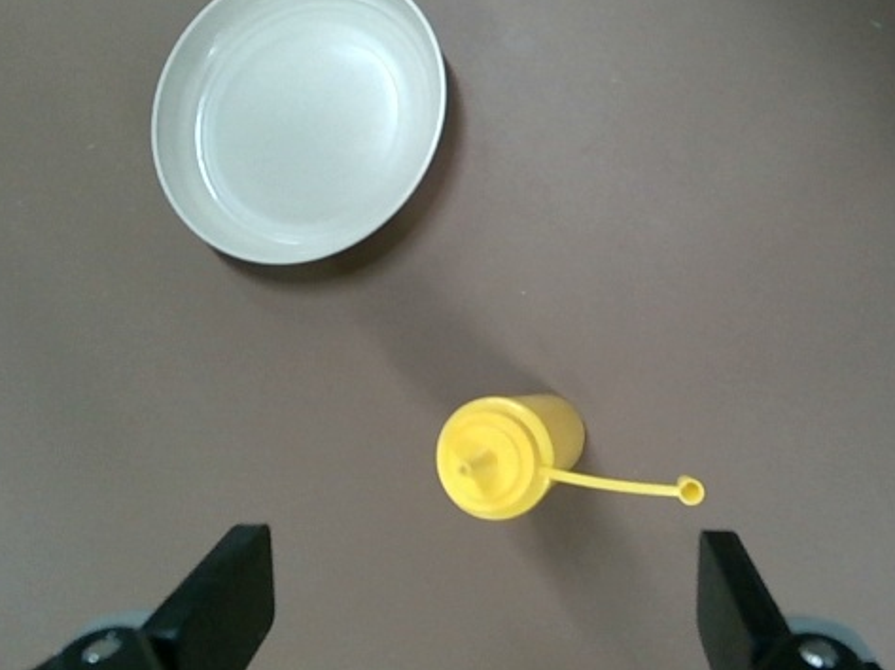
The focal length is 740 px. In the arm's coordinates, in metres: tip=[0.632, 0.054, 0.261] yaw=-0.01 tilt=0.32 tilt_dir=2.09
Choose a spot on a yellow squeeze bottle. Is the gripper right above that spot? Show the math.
Yellow squeeze bottle: at (504, 447)
Where the gripper would land: (563, 483)
Offset right in the picture ≈ -0.020 m
Offset up in the picture ≈ 0.015 m
Picture right, in the arm's axes = (cos(yaw), sin(yaw)) = (cos(-0.01), sin(-0.01)) = (1.000, -0.010)
Picture up, in the arm's axes = (-sin(yaw), cos(yaw)) = (0.010, 1.000)
Move = offset right × picture right + offset up × picture up = -0.020 × (1.000, -0.010) + 0.015 × (0.010, 1.000) = (-0.020, 0.015) m
New position = tip + move = (0.632, 0.054) + (-0.020, 0.015) = (0.612, 0.069) m
Distance to move = √((-0.020)² + 0.015²) = 0.025 m
Lined up (within 0.02 m)? 0.025 ≥ 0.02, so no
